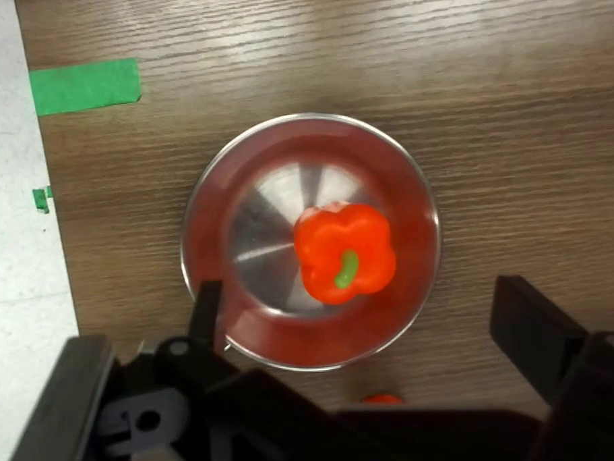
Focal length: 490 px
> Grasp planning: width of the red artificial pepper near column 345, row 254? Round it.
0.04 m, roughly.
